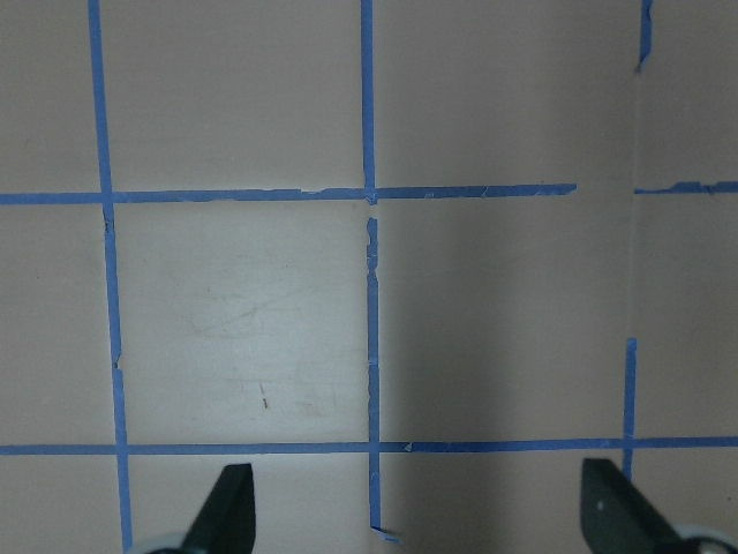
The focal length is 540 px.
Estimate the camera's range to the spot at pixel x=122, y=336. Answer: 49.3 cm.
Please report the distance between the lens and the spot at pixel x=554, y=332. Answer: 49.5 cm.
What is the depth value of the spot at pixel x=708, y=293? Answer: 49.0 cm.
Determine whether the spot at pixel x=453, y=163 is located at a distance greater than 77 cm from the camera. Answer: No.
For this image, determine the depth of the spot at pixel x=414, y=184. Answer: 47.3 cm.
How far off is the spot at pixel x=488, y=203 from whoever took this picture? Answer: 47.6 cm.
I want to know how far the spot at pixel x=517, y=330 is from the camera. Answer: 49.4 cm.
